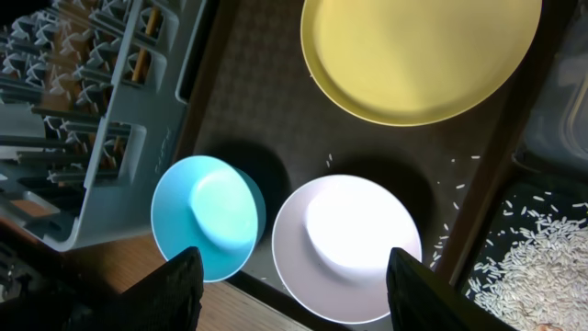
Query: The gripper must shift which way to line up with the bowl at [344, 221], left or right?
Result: From what I can see, right.
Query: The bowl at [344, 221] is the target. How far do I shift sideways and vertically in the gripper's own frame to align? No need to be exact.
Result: Move 47 mm to the right and 89 mm down.
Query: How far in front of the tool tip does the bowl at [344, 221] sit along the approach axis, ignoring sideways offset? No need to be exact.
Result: 155 mm more.
